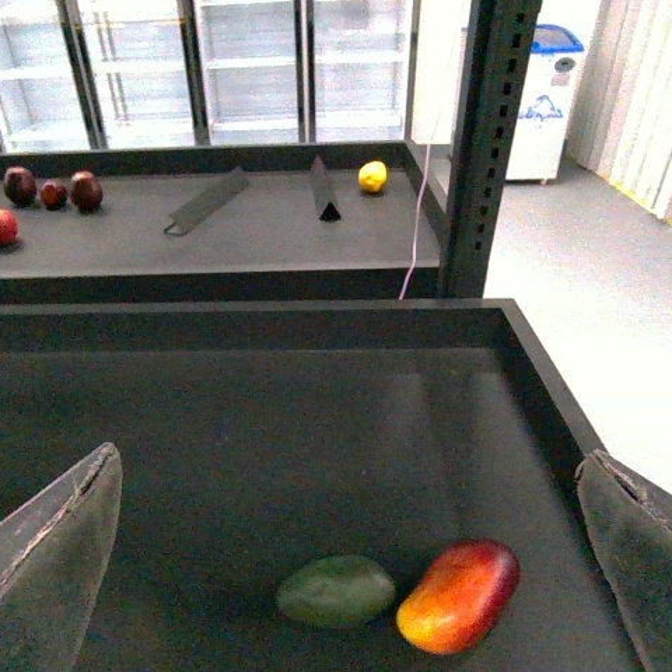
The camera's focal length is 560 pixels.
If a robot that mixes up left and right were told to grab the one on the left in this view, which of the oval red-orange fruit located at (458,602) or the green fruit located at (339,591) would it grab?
the oval red-orange fruit

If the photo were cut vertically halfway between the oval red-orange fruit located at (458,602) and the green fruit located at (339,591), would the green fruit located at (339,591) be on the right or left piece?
left

